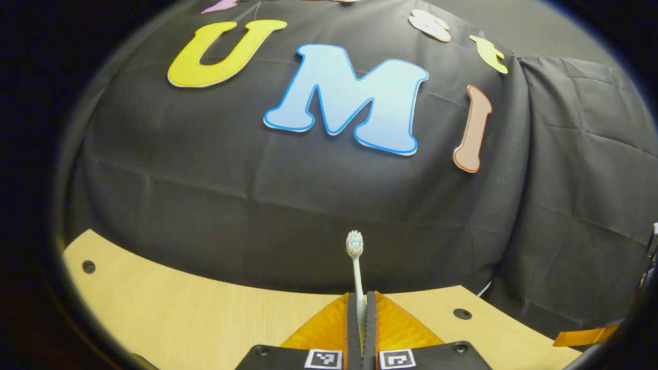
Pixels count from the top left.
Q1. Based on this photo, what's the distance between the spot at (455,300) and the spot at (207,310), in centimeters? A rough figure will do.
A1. Just about 57 cm.

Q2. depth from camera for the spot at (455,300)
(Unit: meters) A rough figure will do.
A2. 0.39 m.

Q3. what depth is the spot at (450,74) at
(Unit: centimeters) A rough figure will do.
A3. 49 cm.

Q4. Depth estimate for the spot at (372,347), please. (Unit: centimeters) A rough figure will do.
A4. About 6 cm.

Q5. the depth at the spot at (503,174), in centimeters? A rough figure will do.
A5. Approximately 50 cm.

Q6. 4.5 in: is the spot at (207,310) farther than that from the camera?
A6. yes

